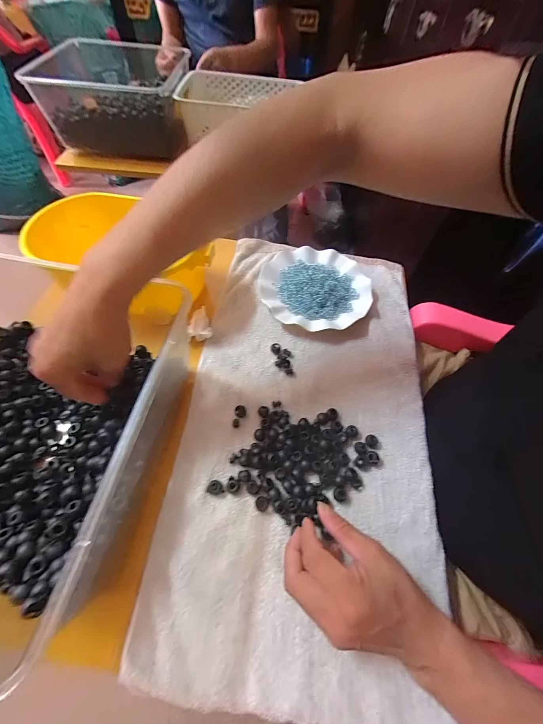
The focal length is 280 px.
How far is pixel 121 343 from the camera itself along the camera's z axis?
256mm

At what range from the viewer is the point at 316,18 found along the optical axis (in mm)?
1225

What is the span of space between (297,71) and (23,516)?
2439mm

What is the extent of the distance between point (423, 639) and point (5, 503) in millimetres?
401

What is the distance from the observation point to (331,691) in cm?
24.7

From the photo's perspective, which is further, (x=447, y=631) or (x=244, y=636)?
(x=244, y=636)

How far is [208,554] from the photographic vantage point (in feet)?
0.953

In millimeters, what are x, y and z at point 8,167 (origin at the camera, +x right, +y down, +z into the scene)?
(-999, -736, 1075)

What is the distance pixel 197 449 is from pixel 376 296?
0.381 m

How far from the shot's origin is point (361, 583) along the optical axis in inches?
8.90

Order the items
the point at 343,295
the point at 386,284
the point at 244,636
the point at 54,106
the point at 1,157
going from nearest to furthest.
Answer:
the point at 244,636 → the point at 343,295 → the point at 386,284 → the point at 54,106 → the point at 1,157

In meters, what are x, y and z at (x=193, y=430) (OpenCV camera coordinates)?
(-0.096, 0.084, 0.351)

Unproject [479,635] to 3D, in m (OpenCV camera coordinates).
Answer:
(0.224, 0.295, 0.306)

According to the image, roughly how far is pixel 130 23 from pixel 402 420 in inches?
77.78

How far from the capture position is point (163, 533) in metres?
0.297

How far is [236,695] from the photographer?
24.1cm

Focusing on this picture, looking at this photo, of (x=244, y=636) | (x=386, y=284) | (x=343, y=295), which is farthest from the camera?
(x=386, y=284)

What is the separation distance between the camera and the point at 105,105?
24.07 inches

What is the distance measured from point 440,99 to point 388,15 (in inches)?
48.93

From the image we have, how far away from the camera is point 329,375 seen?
0.405 meters

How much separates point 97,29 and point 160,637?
1838mm

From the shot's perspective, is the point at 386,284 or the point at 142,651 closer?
the point at 142,651
